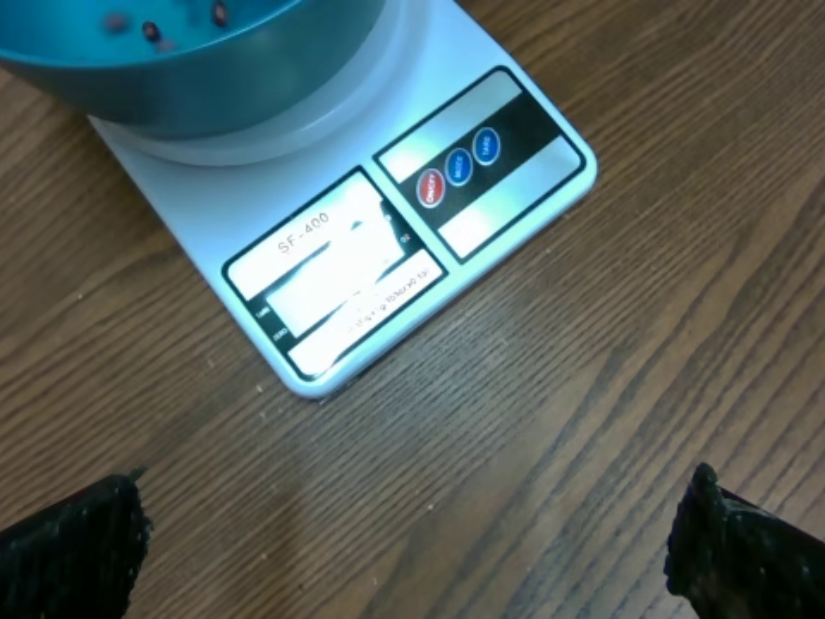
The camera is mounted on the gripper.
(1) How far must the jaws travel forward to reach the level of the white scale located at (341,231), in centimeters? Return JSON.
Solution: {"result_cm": 13.5}
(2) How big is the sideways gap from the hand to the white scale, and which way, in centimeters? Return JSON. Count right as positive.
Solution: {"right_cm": -2.9}
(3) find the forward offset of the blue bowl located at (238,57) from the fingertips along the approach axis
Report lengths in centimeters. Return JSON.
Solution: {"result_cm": 9.3}
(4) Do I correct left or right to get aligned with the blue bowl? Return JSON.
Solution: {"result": "left"}
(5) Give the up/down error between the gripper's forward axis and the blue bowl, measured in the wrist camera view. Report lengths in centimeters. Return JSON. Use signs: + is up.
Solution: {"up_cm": 6.8}
